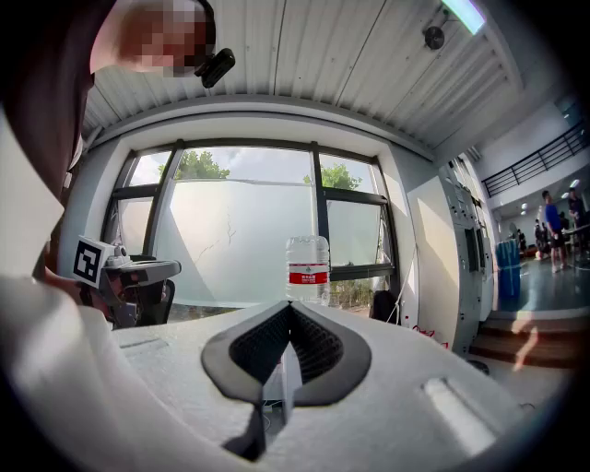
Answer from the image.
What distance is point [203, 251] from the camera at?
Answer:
112.7 cm
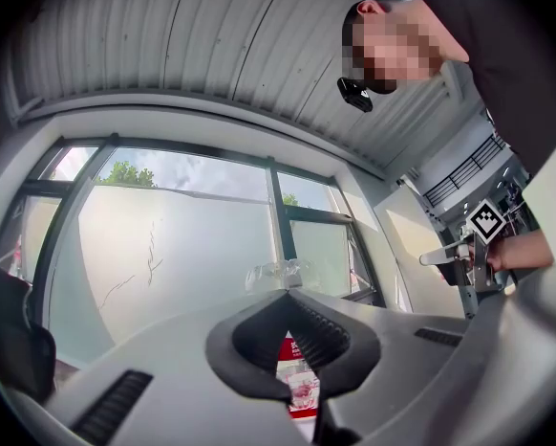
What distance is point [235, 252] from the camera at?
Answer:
89.8 cm
